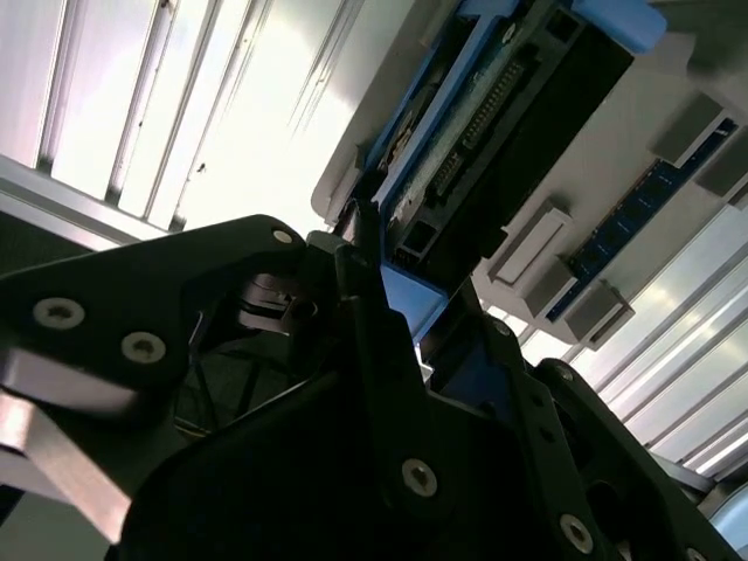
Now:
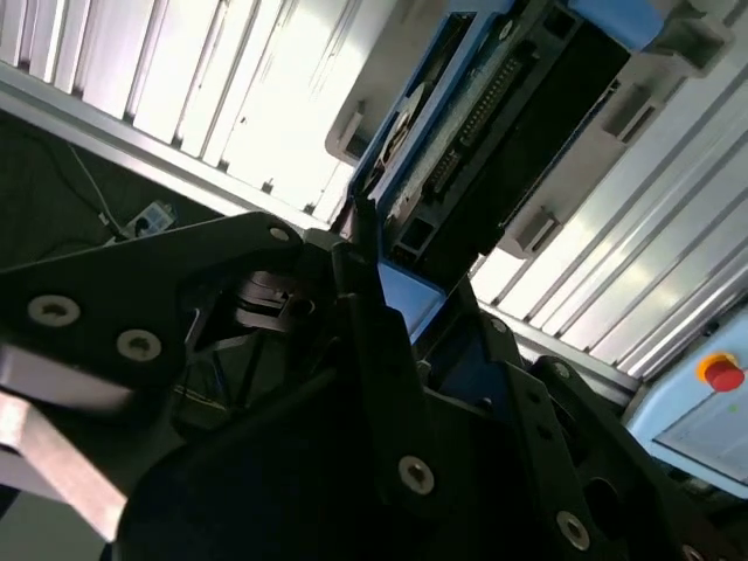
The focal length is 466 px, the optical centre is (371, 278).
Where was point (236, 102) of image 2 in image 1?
[191, 143]
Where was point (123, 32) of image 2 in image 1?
[26, 48]
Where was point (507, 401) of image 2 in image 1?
on the gripper
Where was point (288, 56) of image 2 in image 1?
[259, 83]
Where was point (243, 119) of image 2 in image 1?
[202, 167]
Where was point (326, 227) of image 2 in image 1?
hidden
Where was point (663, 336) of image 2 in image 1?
[745, 431]
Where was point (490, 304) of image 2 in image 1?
hidden
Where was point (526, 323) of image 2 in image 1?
hidden
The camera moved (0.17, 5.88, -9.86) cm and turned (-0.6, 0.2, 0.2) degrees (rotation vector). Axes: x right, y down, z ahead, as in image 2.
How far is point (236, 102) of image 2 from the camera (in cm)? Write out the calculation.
Same point in image 1: (191, 143)
Lens distortion: small
Corrected for the turn = (191, 143) rotated by (0.6, -0.2, -0.2) degrees = (188, 138)
Disparity in x = 188 − 236 = -48 px
Pixels from centre = 188 − 371 = -183 px
Depth = (focal length × move right − pixels from centre × move ahead) / disparity = (466 × 0.17 − (-183) × (-9.86)) / (-48) = (79.22 − 1804.38) / (-48) = -1725.16 / (-48) = 35.9 cm
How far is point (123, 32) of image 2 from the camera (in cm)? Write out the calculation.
Same point in image 1: (26, 48)
Lens distortion: small
Corrected for the turn = (26, 48) rotated by (0.6, -0.2, -0.2) degrees = (21, 43)
Disparity in x = 21 − 123 = -102 px
Pixels from centre = 21 − 371 = -350 px
Depth = (focal length × move right − pixels from centre × move ahead) / disparity = (466 × 0.17 − (-350) × (-9.86)) / (-102) = (79.22 − 3451) / (-102) = -3371.78 / (-102) = 33.1 cm
